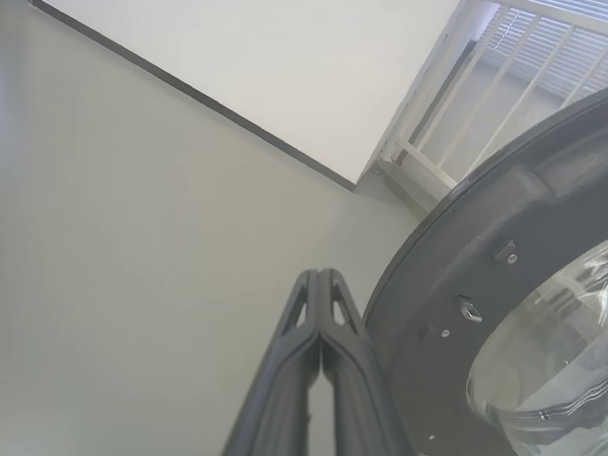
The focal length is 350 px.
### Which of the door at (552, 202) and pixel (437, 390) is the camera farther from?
Pixel (437, 390)

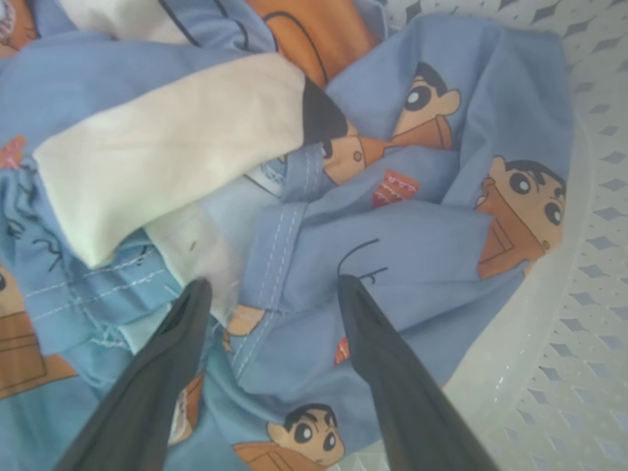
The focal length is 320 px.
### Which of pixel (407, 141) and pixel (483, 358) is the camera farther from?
Pixel (483, 358)

